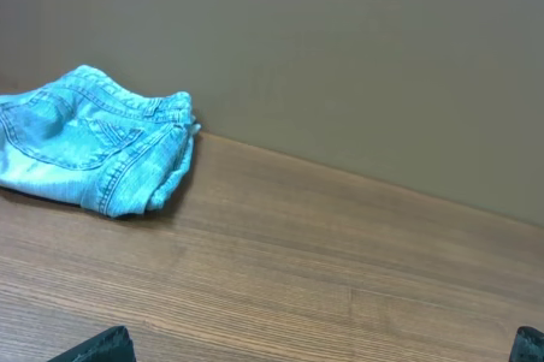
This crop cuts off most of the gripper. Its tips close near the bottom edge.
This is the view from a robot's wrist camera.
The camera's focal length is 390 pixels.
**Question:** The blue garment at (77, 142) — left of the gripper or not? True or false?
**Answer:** True.

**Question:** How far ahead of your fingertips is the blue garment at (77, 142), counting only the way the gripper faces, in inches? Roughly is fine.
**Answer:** 13

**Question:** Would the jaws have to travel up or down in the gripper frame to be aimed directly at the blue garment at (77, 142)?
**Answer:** down

